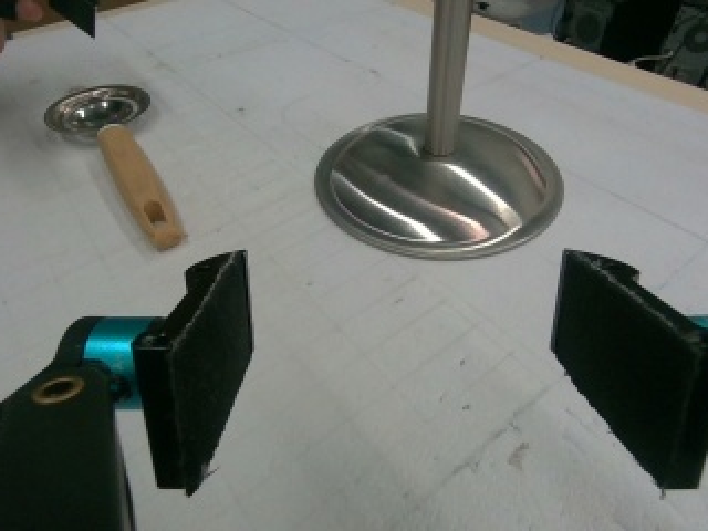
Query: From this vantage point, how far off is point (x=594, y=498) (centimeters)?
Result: 16 cm
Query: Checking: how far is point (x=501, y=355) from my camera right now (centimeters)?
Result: 20 cm
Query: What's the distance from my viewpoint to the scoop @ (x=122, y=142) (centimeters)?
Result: 30 cm
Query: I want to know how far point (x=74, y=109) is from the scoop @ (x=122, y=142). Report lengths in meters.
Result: 0.10 m
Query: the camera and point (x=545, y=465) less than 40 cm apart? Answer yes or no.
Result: yes
